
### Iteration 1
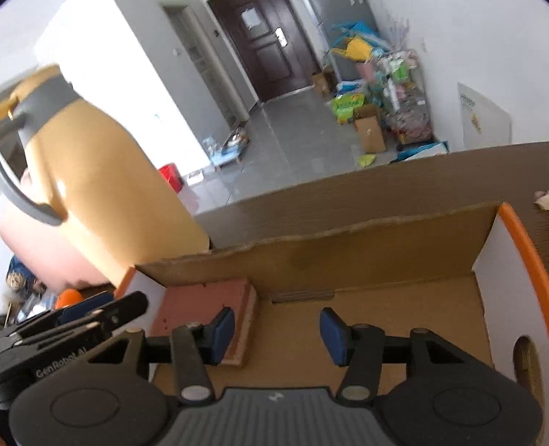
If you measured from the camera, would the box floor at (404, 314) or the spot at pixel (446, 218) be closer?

the spot at pixel (446, 218)

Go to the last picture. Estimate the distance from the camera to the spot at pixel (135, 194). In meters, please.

0.249 m

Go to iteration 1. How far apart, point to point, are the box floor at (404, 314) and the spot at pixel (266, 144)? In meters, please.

2.767 m


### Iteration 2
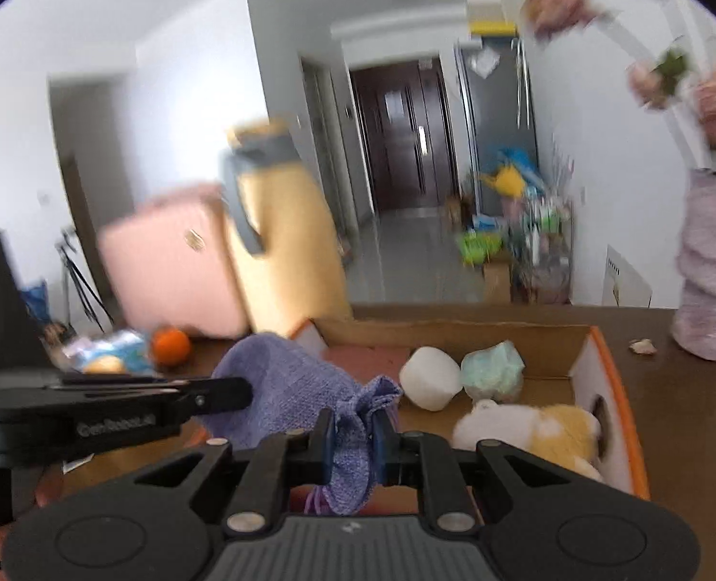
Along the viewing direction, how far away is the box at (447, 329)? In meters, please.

0.368 m

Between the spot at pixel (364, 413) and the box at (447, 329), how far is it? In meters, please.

0.257 m

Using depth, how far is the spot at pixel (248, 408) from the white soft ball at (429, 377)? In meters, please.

0.197 m

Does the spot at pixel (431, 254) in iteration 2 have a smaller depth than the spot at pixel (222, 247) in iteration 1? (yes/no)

no


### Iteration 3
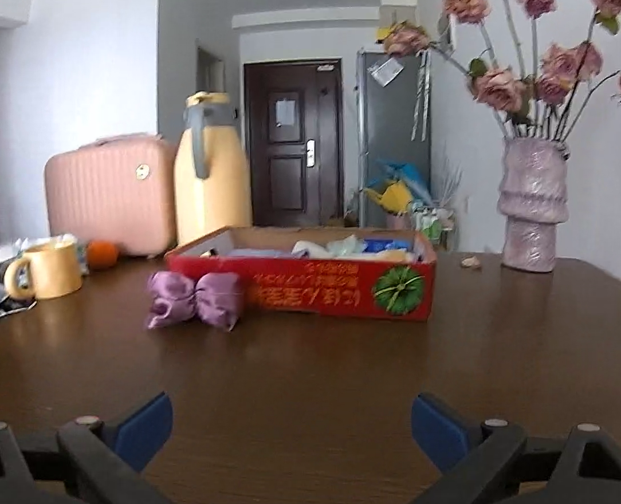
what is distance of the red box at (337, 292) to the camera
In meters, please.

0.483 m

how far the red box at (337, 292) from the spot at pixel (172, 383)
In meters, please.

0.216 m

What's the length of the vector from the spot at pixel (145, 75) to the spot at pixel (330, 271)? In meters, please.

2.920 m

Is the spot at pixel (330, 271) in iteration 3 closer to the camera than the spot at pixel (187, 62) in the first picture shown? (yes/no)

yes

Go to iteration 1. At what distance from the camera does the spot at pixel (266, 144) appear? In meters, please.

2.784 m

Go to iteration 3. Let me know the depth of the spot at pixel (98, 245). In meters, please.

0.733 m

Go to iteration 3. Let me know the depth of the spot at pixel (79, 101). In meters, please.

2.863 m

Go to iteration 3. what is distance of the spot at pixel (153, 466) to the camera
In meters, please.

0.234 m

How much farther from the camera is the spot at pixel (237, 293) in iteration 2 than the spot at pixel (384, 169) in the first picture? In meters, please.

0.192 m

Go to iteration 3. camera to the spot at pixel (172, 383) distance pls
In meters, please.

0.341 m

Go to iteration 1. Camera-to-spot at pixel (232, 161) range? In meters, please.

2.809 m

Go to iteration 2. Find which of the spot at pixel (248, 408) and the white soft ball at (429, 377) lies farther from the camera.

the white soft ball at (429, 377)

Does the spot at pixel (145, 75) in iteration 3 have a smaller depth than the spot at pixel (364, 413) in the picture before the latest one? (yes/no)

no

